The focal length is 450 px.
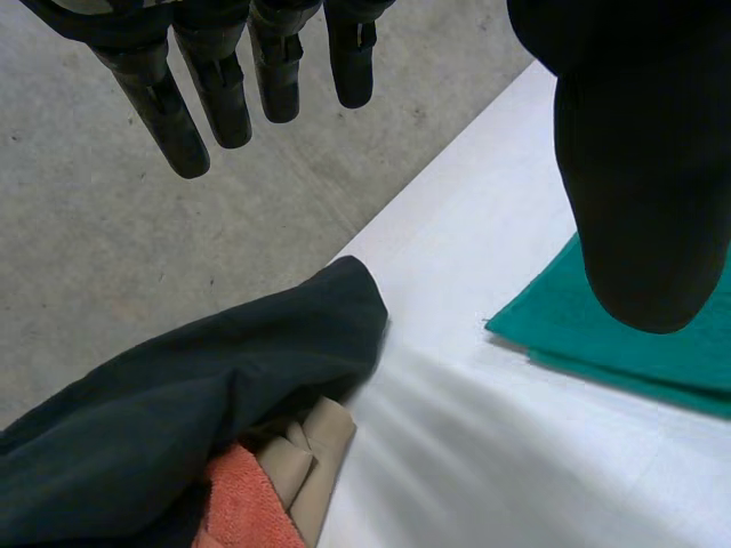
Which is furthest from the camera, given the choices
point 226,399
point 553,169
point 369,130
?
point 369,130

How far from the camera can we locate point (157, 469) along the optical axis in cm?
24.4

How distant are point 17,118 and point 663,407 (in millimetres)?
674

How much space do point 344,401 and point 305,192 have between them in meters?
0.390

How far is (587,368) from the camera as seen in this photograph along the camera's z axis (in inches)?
9.68

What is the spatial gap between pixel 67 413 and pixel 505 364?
0.965 feet

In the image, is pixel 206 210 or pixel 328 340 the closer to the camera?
pixel 328 340

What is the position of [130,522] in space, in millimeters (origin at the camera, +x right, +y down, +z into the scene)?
(-120, 125, 226)

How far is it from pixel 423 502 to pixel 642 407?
124 mm

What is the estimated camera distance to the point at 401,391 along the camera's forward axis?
0.331 m

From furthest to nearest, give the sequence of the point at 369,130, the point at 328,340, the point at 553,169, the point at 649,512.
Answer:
the point at 369,130 > the point at 553,169 > the point at 328,340 > the point at 649,512

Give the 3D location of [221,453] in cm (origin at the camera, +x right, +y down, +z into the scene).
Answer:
(-9.3, 11.2, 28.3)

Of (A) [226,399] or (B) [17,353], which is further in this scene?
(B) [17,353]

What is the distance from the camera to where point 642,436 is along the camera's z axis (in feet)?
0.660

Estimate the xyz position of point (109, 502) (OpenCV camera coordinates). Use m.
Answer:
(-0.128, 0.112, 0.220)

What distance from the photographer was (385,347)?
0.390 meters

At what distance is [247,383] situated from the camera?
12.07 inches

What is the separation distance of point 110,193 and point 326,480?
47.1cm

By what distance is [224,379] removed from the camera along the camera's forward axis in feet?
0.981

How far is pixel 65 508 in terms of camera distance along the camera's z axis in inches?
8.17

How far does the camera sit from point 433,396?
1.002 ft

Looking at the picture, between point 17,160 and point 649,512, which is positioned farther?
point 17,160

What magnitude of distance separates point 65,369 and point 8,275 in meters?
0.133
